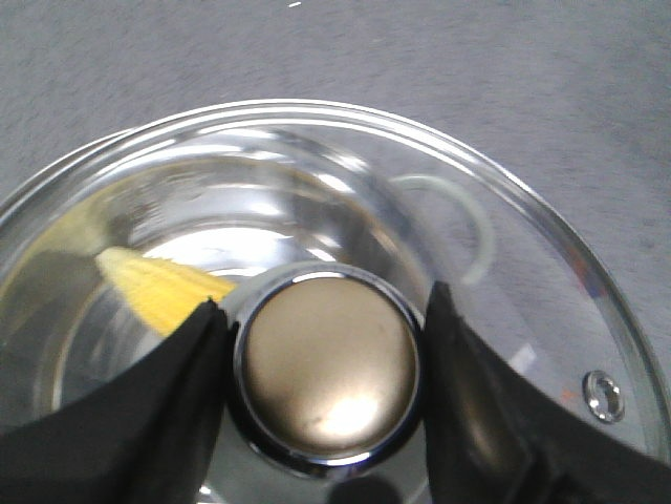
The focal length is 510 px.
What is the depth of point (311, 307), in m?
0.110
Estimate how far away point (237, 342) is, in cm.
10.7
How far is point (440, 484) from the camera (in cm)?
9.9
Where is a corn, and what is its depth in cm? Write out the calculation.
Location: (161, 289)
Edges: (145, 321), (169, 260)
Apparent size = √((169 - 145)² + (321 - 260)²) = 66 px
Actual size ≈ 3.5 cm
Distance = focal length · actual size / apparent size = 510 · 3.5 / 66 = 27.0 cm
